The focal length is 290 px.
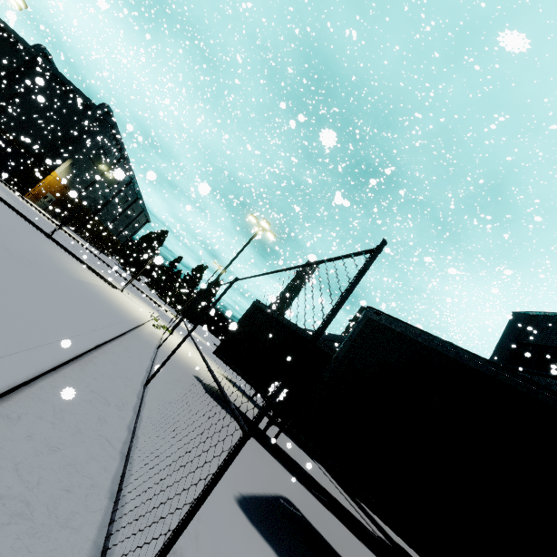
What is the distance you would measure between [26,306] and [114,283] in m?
17.1

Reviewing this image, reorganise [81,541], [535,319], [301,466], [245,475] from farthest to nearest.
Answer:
[535,319], [301,466], [245,475], [81,541]

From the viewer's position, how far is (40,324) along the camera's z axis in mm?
4702

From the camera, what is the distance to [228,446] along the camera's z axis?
698 cm

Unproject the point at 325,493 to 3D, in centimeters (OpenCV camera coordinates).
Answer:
(163, 759, 1014)

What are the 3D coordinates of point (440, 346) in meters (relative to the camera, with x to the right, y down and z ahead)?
(2.75, 1.16, 4.97)

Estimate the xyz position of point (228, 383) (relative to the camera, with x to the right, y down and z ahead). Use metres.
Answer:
(-3.24, 6.71, 18.34)

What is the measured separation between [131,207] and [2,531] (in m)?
80.0

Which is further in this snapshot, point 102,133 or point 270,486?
point 102,133

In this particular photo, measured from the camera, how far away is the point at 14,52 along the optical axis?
127 ft

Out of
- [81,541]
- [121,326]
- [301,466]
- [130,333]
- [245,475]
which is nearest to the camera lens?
[81,541]

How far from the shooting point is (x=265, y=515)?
199 inches

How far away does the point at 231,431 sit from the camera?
851 cm

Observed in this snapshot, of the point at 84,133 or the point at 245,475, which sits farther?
the point at 84,133

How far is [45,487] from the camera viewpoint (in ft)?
7.47

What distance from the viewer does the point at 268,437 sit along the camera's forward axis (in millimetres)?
11682

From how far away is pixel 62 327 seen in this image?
527 centimetres

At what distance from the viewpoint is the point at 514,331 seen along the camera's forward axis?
18.8m

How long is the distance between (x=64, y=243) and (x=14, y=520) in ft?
75.9

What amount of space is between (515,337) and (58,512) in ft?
76.9

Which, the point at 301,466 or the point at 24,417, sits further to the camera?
the point at 301,466

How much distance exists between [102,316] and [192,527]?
22.9ft

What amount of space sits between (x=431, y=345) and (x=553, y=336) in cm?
1810
